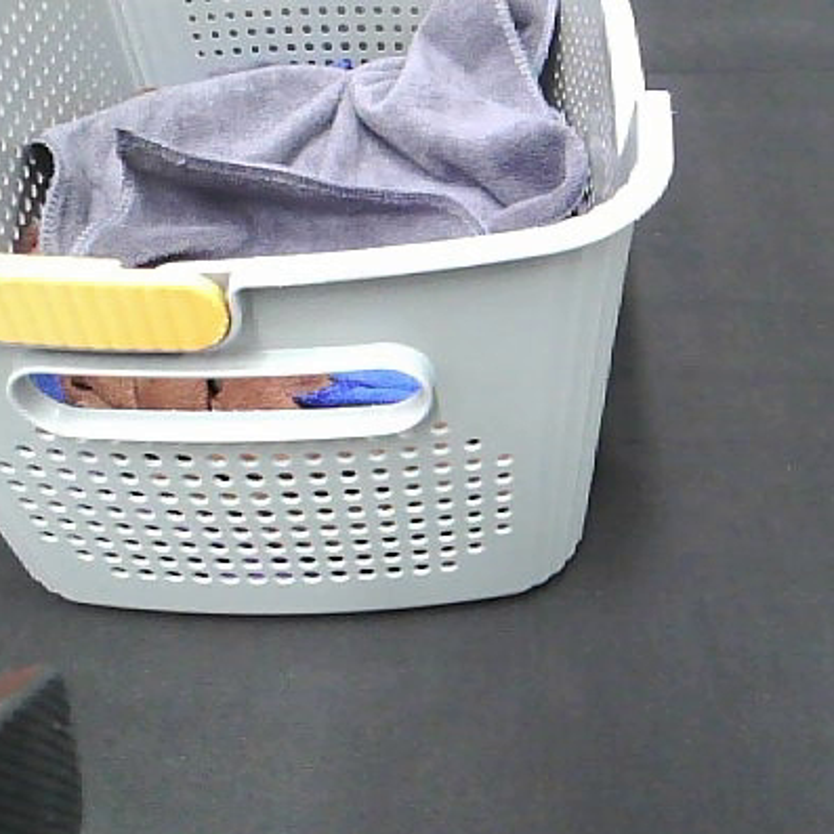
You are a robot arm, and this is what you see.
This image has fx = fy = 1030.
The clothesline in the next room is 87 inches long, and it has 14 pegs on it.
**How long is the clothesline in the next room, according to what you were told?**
87 inches

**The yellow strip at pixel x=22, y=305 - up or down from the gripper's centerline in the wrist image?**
Up

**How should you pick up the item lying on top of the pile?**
Pinch a raised fold of the soft fabric and lift it slowly so it doesn't snag on the rim.

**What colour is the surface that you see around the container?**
Dark grey

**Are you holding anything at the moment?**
No, nothing visible

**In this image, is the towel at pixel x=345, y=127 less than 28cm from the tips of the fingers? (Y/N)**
N

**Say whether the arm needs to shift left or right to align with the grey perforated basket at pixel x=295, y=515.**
Left

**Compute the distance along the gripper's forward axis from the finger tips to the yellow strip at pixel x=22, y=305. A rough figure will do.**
~16cm

